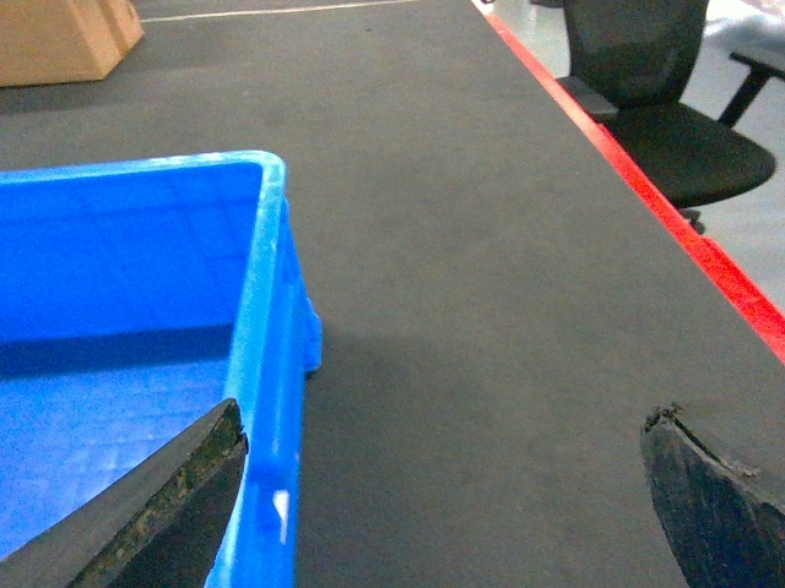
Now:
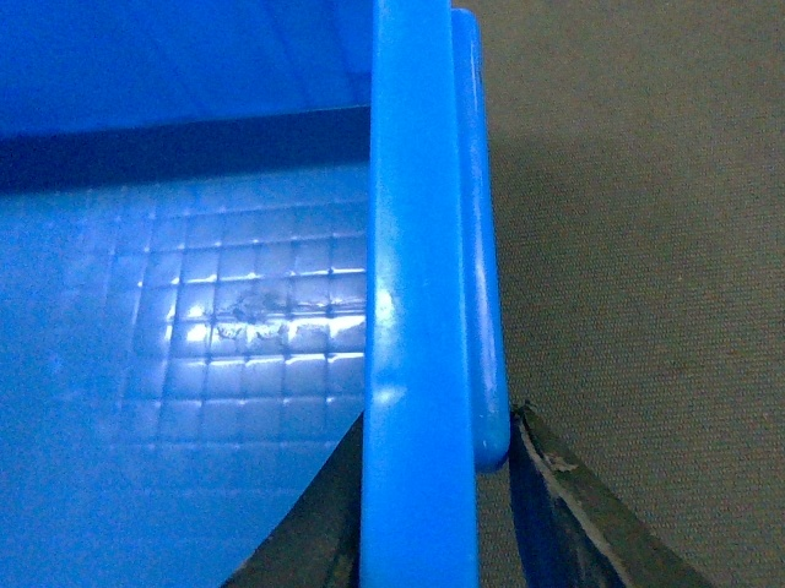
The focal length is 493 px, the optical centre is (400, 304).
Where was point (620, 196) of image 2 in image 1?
[432, 372]
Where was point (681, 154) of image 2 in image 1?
[470, 345]
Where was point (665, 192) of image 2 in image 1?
[460, 369]
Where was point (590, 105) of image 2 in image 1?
[416, 317]
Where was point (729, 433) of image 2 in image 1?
[497, 521]
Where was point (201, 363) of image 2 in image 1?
hidden
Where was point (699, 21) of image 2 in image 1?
[482, 266]
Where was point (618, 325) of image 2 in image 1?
[429, 455]
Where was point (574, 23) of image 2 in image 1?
[408, 267]
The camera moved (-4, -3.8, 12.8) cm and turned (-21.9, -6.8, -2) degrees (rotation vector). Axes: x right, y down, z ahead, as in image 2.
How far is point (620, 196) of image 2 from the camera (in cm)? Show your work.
Same point in image 1: (432, 372)
Lens distortion: small
Without the rotation = (432, 372) rotated by (21.9, 6.8, 2) degrees = (494, 182)
Parallax in x = 494 − 620 = -126 px
Pixels from centre = 494 − 400 = 94 px
Depth = (focal length × move right − pixels from centre × move ahead) ÷ parallax = (493 × (-4) − 94 × 12.8) ÷ (-126) = (-1972 − 1203.2) ÷ (-126) = -3175.2 ÷ (-126) = 25.2 cm
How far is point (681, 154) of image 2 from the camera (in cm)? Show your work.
Same point in image 1: (470, 345)
Lens distortion: small
Without the rotation = (470, 345) rotated by (21.9, 6.8, 2) degrees = (538, 154)
Parallax in x = 538 − 681 = -143 px
Pixels from centre = 538 − 400 = 138 px
Depth = (focal length × move right − pixels from centre × move ahead) ÷ parallax = (493 × (-4) − 138 × 12.8) ÷ (-143) = (-1972 − 1766.4) ÷ (-143) = -3738.4 ÷ (-143) = 26.1 cm
